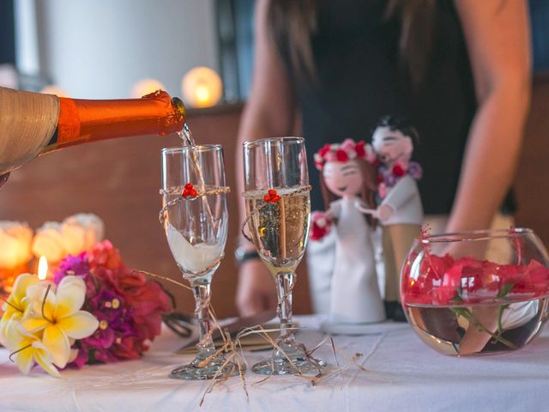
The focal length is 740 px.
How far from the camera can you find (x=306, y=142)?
4.63 feet

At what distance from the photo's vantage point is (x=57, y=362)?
680 millimetres

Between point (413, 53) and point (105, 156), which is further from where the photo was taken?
point (105, 156)

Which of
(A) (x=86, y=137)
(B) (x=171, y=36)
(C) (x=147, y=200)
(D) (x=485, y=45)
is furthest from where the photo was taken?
(B) (x=171, y=36)

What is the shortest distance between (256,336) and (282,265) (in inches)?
7.1

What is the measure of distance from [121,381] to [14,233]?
346 mm

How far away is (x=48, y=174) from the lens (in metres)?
2.16

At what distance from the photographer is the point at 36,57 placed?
560cm

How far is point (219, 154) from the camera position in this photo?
659 mm

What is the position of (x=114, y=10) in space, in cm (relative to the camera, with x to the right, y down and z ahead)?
(-120, -147, 556)

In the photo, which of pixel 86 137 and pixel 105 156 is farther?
pixel 105 156

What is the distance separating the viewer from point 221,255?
0.67 meters

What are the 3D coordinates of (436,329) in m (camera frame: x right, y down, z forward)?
(0.14, 0.11, 0.64)

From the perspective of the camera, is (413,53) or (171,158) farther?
(413,53)

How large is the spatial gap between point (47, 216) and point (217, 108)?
0.60m

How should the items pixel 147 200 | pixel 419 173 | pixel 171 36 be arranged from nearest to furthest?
pixel 419 173 → pixel 147 200 → pixel 171 36

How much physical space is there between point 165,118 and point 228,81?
4838 millimetres

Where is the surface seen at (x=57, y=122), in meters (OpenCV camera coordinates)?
(-0.18, -0.07, 0.60)

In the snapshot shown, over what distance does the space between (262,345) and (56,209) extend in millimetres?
1522

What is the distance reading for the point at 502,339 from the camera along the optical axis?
2.04 feet

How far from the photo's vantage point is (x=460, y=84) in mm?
1308

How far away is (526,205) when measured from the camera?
180cm

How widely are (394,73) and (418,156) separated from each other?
0.17 meters
